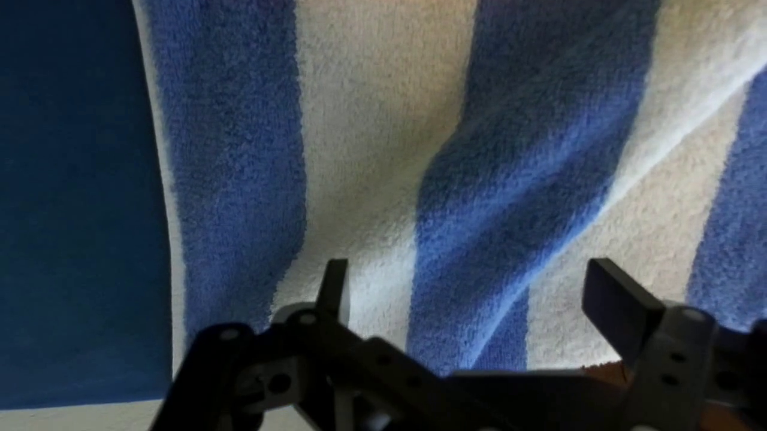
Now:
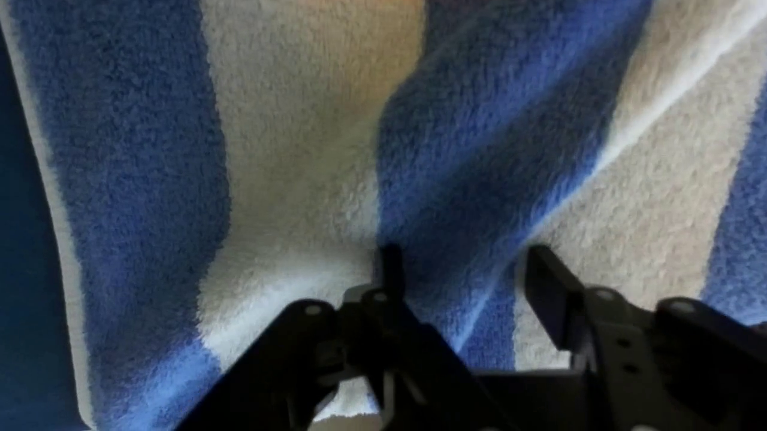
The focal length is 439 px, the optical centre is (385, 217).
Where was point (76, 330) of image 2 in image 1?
[177, 316]
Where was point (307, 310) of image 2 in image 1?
on the gripper
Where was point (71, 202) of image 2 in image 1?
[185, 219]
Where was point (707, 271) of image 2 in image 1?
[687, 292]
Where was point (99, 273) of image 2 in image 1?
[200, 273]
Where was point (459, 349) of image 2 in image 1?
[482, 347]
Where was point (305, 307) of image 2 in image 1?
on the gripper
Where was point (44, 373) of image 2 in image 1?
[146, 349]
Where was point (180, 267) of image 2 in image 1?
[264, 272]
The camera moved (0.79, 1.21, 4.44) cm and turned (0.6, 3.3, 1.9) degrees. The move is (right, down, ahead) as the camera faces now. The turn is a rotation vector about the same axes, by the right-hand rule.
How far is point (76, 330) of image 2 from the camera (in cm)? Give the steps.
Same point in image 1: (177, 316)
Lens distortion: small
With the camera's turn undone = (177, 316) rotated by (-0.6, -3.3, -1.9) degrees = (148, 331)
Disparity in x = 148 - 76 = 72 px
Pixels from centre = 148 - 385 = -237 px
Depth = (focal length · move right - pixels from centre · move ahead) / disparity = (439 · 0.79 - (-237) · 4.44) / 72 = (346.81 - (-1052.28)) / 72 = 1399.09 / 72 = 19.4 cm
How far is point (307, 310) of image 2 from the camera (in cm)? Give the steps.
Same point in image 1: it moves with the camera, so can't triangulate
Depth ≈ 11.5 cm
